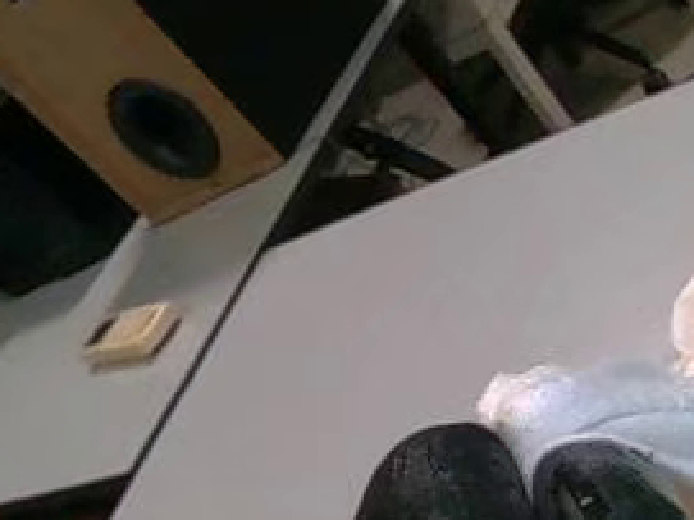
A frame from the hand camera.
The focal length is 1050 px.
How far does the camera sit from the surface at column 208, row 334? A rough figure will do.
Maybe 78 centimeters.
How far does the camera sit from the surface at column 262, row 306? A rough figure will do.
Maybe 76 centimeters.
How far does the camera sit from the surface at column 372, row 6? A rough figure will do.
Maybe 103 centimeters.
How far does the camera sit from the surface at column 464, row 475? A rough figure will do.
Maybe 8 centimeters.
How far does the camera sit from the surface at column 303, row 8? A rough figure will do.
Maybe 97 centimeters.
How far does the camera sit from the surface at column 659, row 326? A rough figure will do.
Maybe 44 centimeters.
